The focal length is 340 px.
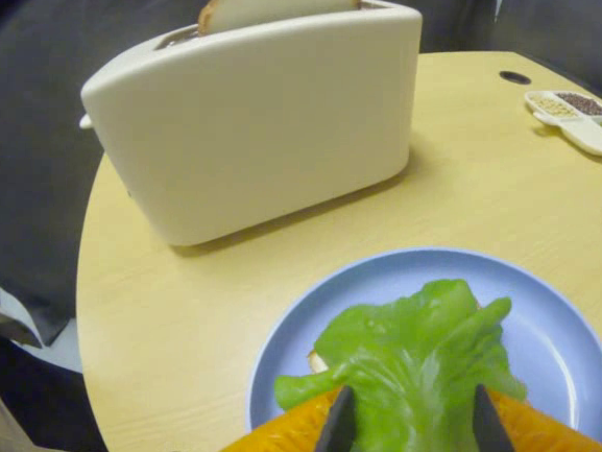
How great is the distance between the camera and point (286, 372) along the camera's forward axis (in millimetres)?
180

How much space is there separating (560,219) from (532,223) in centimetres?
3.2

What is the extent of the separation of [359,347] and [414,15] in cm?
22.2

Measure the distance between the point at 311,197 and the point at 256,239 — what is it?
0.192 ft

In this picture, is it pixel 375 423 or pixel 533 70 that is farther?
pixel 533 70

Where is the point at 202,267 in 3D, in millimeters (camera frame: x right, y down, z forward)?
(-82, 35, 271)

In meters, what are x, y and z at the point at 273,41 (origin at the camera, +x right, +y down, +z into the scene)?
(-0.025, -0.111, 0.158)

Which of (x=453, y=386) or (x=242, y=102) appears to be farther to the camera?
(x=242, y=102)

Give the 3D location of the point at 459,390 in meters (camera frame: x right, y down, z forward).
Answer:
(0.062, 0.081, 0.117)

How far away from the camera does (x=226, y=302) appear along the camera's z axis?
0.24 metres

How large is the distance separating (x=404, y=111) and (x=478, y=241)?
0.13m

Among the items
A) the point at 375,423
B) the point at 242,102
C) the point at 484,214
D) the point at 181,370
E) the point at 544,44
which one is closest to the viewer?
the point at 375,423

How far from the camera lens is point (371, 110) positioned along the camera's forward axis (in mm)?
220

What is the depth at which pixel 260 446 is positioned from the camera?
3.65 inches

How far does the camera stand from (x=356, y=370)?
13.5cm

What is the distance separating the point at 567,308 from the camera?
0.15 metres

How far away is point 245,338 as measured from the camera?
0.22 metres

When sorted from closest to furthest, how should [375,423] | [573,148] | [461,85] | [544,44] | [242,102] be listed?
[375,423] < [242,102] < [573,148] < [461,85] < [544,44]

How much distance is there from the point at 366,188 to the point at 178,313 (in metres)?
0.20

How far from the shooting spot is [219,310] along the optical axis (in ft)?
0.79

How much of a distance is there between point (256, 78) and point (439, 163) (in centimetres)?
20.8

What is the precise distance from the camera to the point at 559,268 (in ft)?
0.67

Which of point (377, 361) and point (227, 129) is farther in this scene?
point (227, 129)
